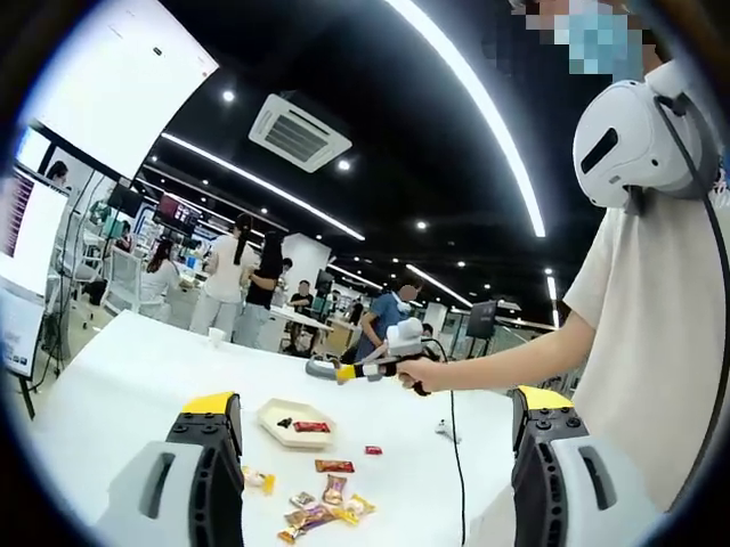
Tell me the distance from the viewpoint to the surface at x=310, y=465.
approx. 38.0cm
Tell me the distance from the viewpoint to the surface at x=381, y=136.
approx. 215.6cm
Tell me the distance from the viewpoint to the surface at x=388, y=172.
approx. 276.7cm
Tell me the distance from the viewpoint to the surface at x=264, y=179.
approx. 337.5cm
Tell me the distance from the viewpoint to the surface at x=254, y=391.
approx. 63.2cm
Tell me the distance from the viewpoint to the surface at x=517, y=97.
approx. 113.8cm
